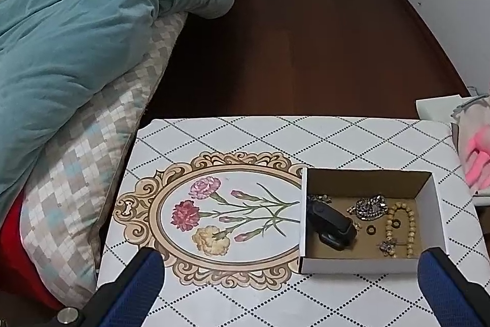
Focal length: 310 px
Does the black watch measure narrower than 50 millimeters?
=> no
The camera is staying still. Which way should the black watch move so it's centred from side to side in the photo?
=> left
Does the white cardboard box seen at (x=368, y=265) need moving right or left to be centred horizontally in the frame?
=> left
